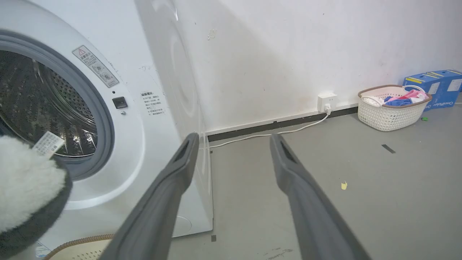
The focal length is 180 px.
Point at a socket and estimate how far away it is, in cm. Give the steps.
Location: (326, 98)
Endpoints: (317, 102), (336, 102)
Size in pixels = 336 − 317 = 19 px
Physical size ≈ 10.6 cm
Distance = focal length × physical size / size in pixels = 180 × 10.6 / 19 = 100.4 cm
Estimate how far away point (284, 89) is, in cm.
92.0
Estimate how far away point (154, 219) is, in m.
0.061
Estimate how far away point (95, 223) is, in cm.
48.0
